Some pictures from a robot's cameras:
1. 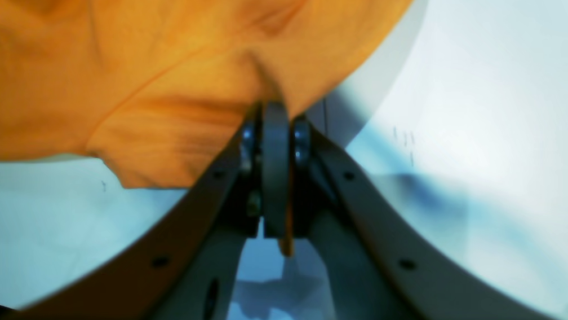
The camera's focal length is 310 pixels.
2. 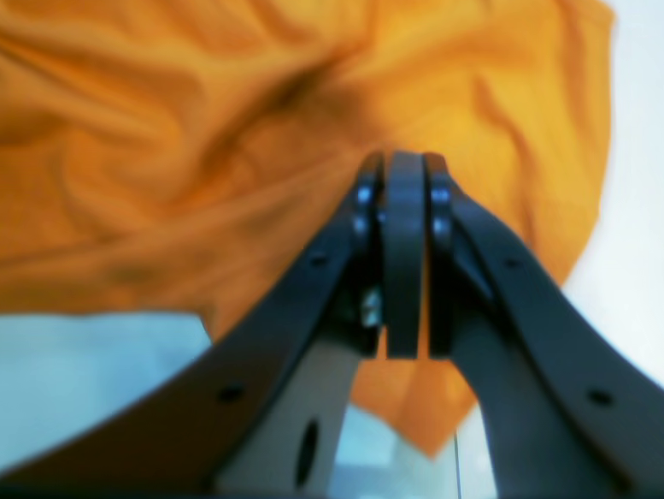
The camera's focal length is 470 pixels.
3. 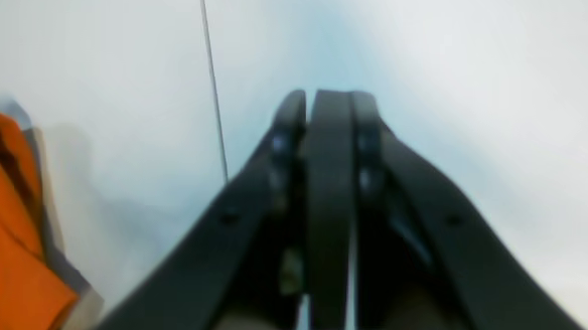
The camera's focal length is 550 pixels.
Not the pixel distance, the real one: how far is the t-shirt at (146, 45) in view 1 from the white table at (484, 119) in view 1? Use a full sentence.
The t-shirt at (146, 45) in view 1 and the white table at (484, 119) in view 1 sit about 150 millimetres from each other.
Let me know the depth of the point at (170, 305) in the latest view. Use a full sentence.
The depth of the point at (170, 305) in the latest view is 69 millimetres.
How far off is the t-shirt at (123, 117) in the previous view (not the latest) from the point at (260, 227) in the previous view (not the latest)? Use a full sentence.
The vector from the point at (260, 227) in the previous view (not the latest) to the t-shirt at (123, 117) in the previous view (not the latest) has a length of 88 millimetres.
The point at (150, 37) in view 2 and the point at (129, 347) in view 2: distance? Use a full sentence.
From the point at (150, 37) in view 2 to the point at (129, 347) in view 2 it is 149 millimetres.
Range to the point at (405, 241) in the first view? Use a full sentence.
Relative to the camera, the point at (405, 241) in the first view sits at a depth of 65 millimetres.
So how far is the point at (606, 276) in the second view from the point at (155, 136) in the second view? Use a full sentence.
As the crow flies, the point at (606, 276) in the second view to the point at (155, 136) in the second view is 214 millimetres.
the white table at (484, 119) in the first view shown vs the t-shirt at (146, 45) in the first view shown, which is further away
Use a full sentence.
Depth comparison of the white table at (484, 119) in the first view shown and the t-shirt at (146, 45) in the first view shown: the farther is the t-shirt.
